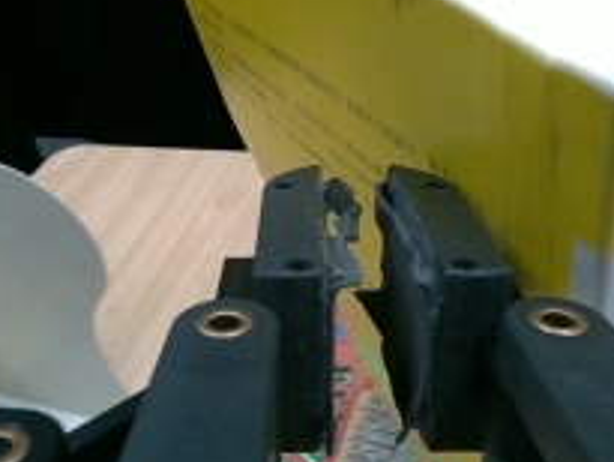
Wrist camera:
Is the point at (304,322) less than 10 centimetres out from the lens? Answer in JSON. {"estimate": true}
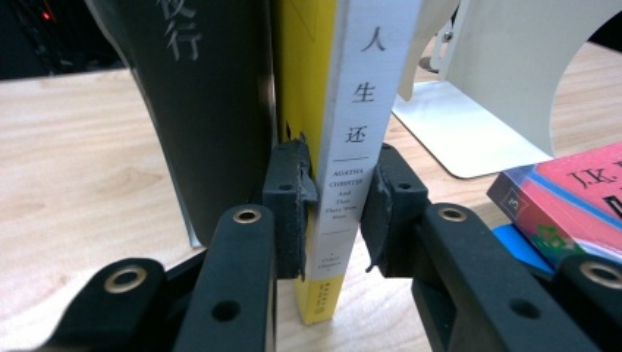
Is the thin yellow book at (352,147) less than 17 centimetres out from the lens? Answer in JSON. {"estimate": true}
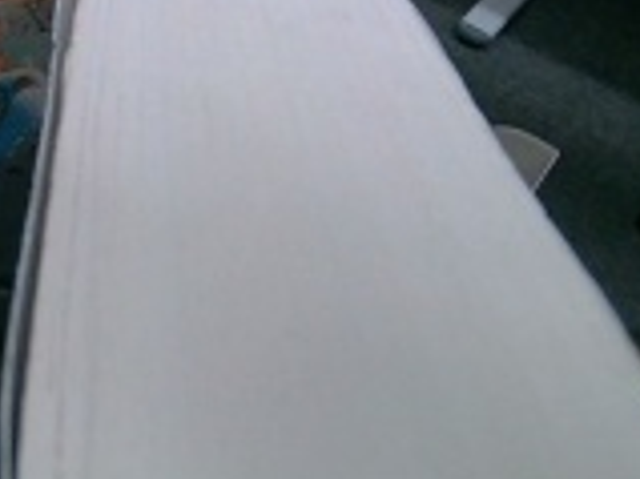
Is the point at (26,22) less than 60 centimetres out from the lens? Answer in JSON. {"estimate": true}
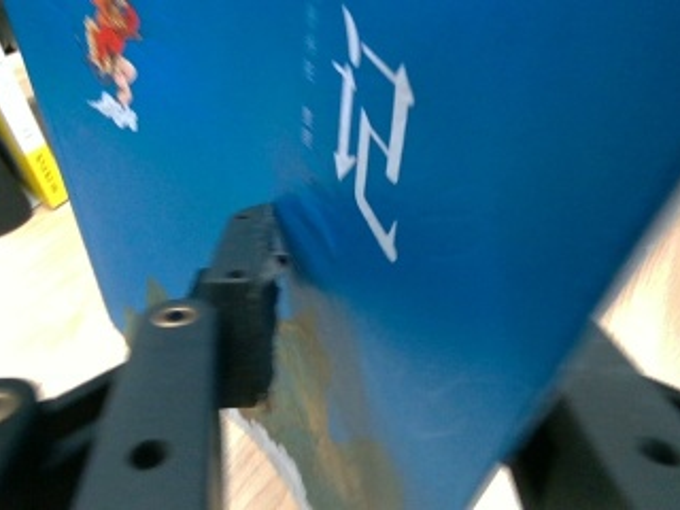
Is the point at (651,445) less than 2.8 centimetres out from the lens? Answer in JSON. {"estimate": false}
